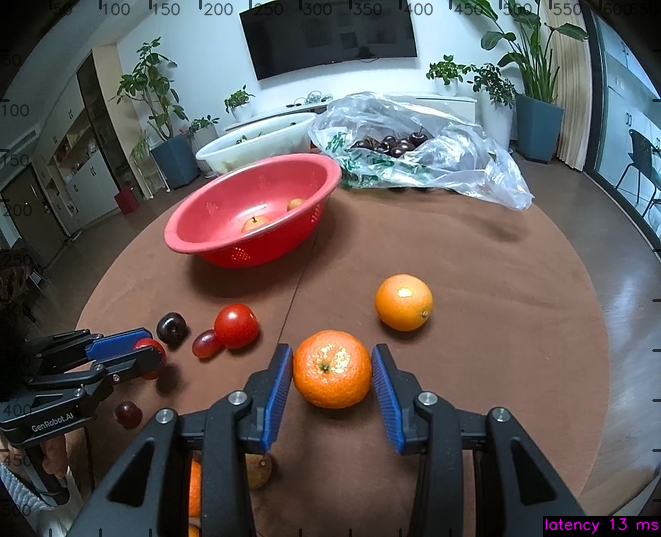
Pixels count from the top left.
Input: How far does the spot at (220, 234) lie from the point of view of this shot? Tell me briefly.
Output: Roughly 28.9 cm.
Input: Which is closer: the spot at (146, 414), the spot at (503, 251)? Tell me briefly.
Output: The spot at (146, 414) is nearer the lens.
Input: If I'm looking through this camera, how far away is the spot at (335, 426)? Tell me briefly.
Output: 12.9 cm or so.
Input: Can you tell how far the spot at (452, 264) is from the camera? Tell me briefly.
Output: It's about 19.7 cm away.
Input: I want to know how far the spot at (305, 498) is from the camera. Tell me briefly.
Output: Roughly 10.1 cm from the viewpoint.
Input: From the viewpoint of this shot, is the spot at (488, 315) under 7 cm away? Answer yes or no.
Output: No
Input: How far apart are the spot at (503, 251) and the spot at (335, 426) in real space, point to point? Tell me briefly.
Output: Around 20.5 cm, point to point.
